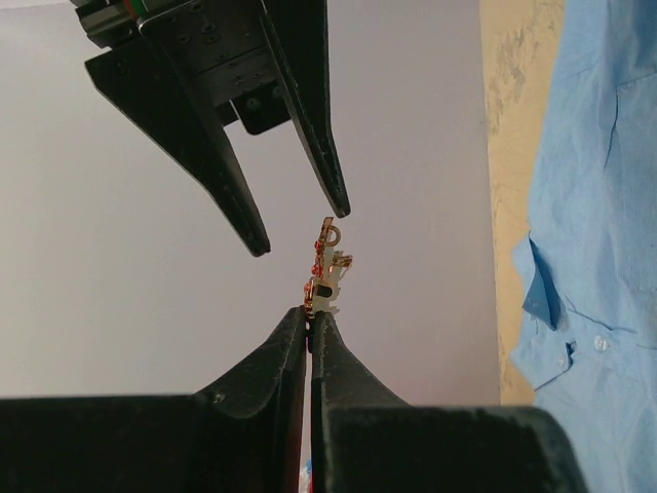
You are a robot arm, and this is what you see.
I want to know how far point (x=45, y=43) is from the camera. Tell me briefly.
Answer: About 65.5 centimetres.
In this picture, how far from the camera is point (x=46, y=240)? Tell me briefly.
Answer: Somewhere near 64.8 centimetres.
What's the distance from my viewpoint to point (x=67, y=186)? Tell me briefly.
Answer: About 64.7 centimetres.
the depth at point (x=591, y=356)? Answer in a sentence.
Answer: It's 29.1 centimetres away.
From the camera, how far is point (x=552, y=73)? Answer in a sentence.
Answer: The camera is 33.9 centimetres from point (x=552, y=73).
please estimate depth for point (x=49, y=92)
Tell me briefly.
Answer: 65.2 centimetres.
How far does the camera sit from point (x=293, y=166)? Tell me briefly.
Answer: Estimated at 62.4 centimetres.
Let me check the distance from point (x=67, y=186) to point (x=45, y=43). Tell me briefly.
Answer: Just about 24.1 centimetres.
